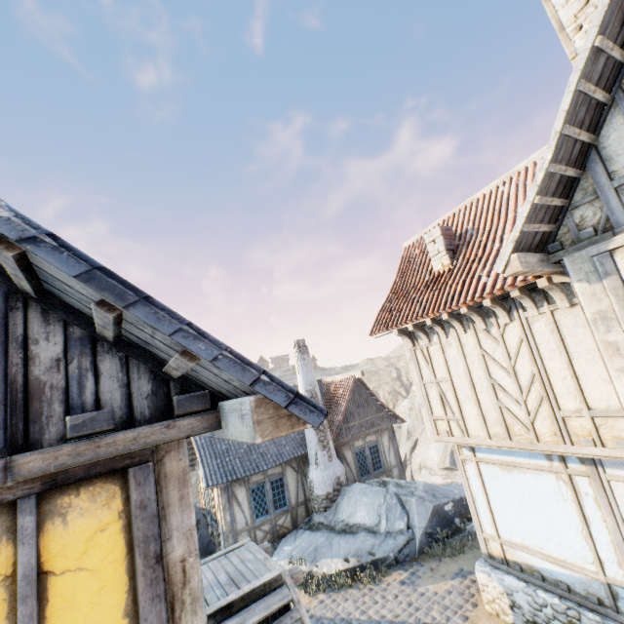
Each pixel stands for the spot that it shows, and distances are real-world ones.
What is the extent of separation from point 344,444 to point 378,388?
149ft

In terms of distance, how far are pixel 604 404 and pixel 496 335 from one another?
1917 mm

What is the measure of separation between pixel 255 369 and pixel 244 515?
1343 centimetres

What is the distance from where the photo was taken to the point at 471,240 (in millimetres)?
7801

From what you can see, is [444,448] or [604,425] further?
[444,448]

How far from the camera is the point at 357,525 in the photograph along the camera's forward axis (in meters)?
11.6

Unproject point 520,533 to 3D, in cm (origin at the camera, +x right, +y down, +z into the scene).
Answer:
(457, 487, 685)

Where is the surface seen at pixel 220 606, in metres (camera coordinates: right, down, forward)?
(-1.40, 4.52, 4.78)

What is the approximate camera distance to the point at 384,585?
9.05 metres

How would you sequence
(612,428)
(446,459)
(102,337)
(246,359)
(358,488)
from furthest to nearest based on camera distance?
(446,459)
(358,488)
(612,428)
(102,337)
(246,359)

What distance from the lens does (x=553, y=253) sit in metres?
4.50

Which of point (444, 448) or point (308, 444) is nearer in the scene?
point (308, 444)

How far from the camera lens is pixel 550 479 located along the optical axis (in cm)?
623

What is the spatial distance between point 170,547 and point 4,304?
1.81 metres

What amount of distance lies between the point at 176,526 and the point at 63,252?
73.8 inches

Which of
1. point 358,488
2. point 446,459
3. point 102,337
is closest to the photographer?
point 102,337

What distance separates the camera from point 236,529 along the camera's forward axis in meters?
12.1

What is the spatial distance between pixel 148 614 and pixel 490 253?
7623mm

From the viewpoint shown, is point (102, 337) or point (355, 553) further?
point (355, 553)

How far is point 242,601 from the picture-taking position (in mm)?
4945

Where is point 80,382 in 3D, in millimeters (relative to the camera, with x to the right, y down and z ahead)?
(-1371, 419, 1848)

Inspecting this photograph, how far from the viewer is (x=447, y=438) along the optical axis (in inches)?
298

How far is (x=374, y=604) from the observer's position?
8.39 m
